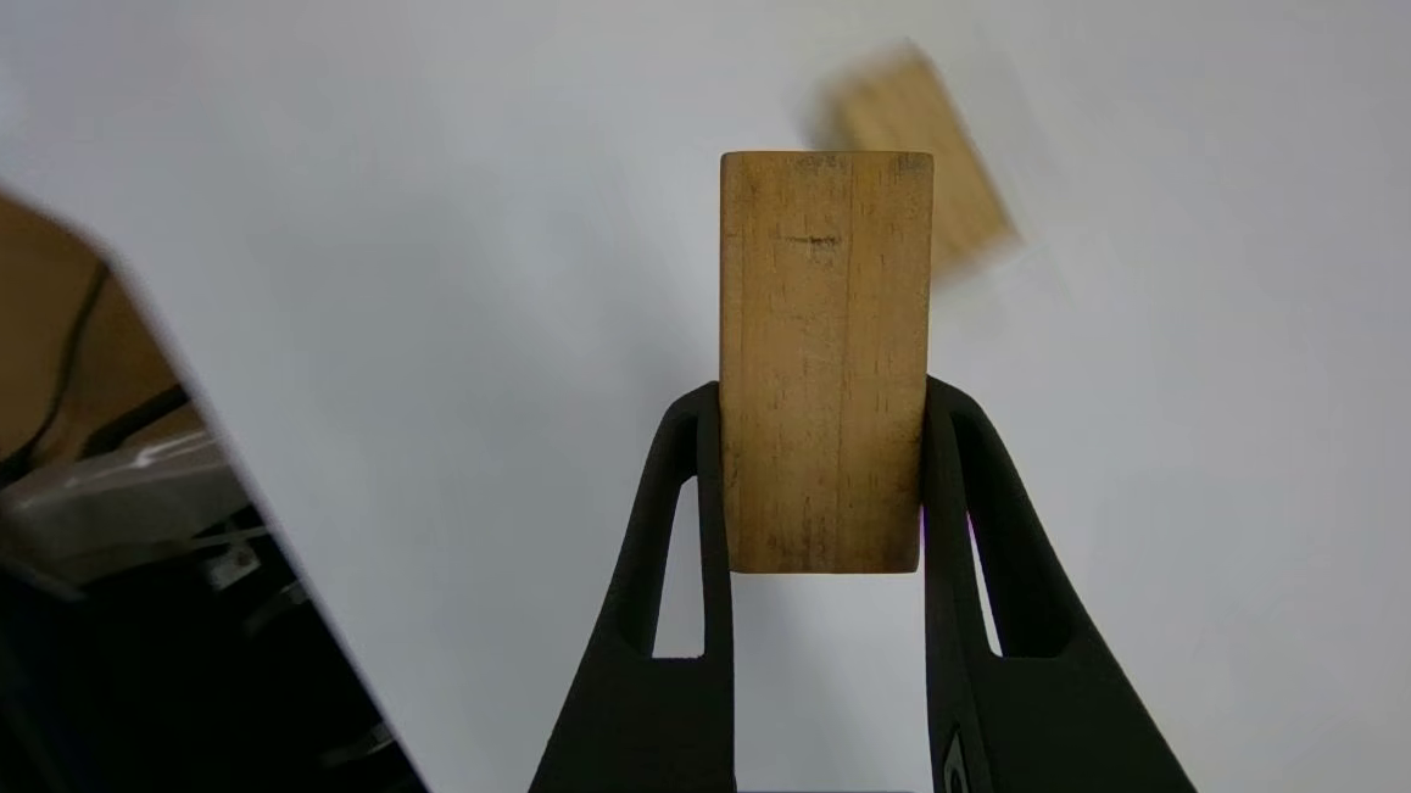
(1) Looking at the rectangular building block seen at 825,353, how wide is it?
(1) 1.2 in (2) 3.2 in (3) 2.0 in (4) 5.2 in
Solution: 1
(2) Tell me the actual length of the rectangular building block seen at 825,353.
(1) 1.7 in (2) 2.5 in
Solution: 2
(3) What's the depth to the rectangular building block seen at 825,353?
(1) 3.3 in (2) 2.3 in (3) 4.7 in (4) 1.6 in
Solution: 3
